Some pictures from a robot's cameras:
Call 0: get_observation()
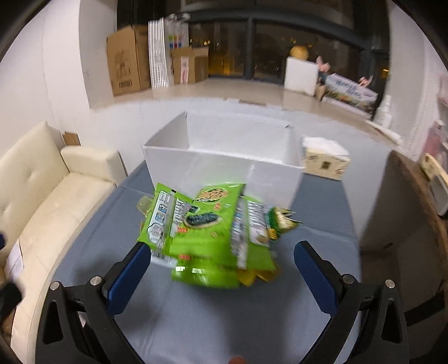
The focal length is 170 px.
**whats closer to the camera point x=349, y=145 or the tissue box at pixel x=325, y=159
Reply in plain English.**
The tissue box at pixel x=325, y=159 is closer.

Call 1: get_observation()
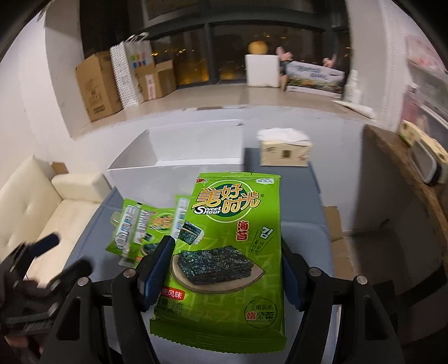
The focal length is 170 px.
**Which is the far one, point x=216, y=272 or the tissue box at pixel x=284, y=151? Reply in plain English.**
The tissue box at pixel x=284, y=151 is further away.

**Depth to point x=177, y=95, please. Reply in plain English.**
The depth is 76 cm.

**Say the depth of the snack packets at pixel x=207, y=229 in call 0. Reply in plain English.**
Looks like 21 cm.

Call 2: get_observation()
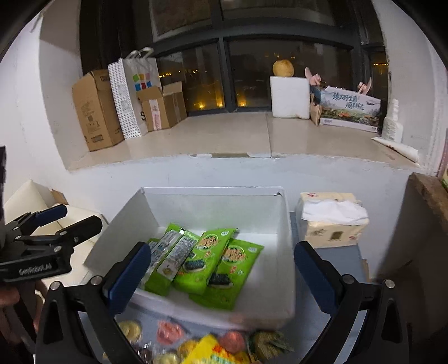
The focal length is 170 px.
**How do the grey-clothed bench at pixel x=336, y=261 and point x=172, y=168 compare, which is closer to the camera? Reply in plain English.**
The grey-clothed bench at pixel x=336, y=261 is nearer the lens.

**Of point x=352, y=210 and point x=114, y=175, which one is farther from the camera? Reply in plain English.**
Farther: point x=114, y=175

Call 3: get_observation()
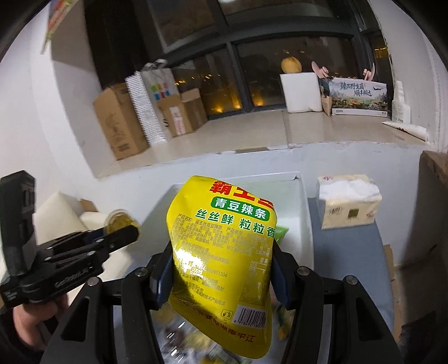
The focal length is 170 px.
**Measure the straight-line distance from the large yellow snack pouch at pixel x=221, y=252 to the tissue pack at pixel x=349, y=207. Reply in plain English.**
Best guess: 30 cm.

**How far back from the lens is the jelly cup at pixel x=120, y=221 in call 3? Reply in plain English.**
The jelly cup at pixel x=120, y=221 in call 3 sits about 18 cm away.

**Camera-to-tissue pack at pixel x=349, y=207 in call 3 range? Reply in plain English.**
Approximately 26 cm.

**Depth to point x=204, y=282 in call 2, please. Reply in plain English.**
About 25 cm.

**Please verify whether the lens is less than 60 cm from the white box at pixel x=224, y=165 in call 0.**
Yes

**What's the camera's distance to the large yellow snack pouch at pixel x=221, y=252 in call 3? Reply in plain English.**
About 9 cm.

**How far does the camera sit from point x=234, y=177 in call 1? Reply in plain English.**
About 15 cm.

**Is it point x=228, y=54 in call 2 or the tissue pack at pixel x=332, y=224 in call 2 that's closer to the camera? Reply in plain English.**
Should be the tissue pack at pixel x=332, y=224 in call 2.

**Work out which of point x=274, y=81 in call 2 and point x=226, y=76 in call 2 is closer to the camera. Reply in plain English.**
Closer: point x=274, y=81 in call 2

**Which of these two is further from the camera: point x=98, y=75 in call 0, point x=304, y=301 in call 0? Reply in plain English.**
Point x=98, y=75 in call 0 is the more distant one.

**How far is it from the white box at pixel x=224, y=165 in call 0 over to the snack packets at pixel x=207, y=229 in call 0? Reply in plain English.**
My estimate is 11 cm.

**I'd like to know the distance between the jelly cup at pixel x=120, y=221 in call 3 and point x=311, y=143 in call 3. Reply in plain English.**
42 cm

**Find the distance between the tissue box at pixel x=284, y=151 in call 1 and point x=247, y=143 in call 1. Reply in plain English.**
Best guess: 19 cm.

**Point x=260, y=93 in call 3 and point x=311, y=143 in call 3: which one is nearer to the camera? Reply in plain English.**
The closer one is point x=311, y=143 in call 3.

